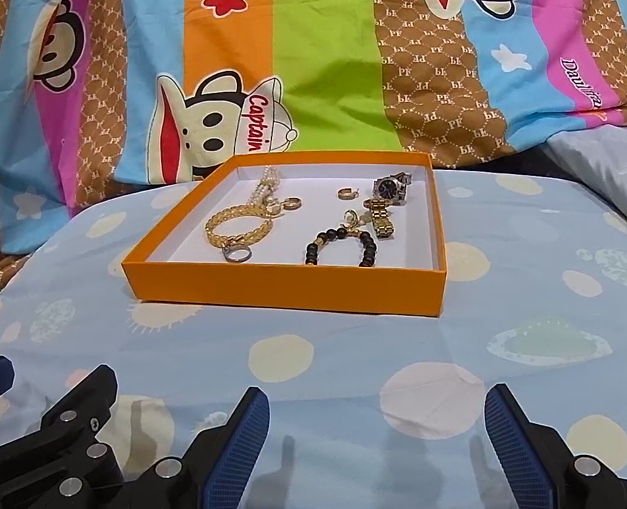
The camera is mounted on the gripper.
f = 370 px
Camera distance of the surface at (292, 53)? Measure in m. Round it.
0.47
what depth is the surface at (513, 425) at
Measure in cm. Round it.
8
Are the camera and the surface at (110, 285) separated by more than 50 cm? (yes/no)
No
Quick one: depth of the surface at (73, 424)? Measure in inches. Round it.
3
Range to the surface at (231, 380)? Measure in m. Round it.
0.18
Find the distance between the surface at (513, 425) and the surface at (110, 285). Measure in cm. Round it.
29
